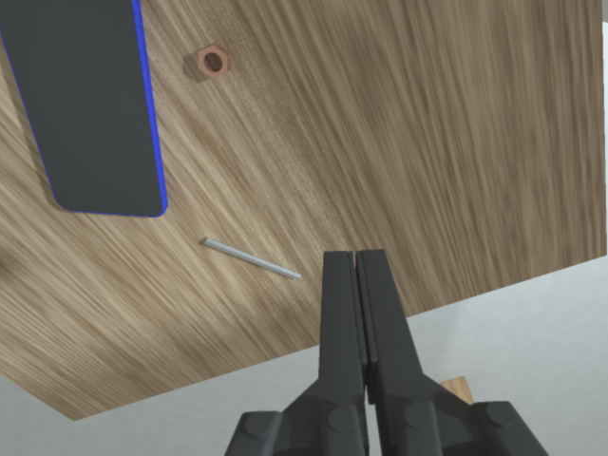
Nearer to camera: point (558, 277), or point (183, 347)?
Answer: Point (183, 347)
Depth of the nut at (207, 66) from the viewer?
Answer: 0.227m
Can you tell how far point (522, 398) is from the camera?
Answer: 1.683m
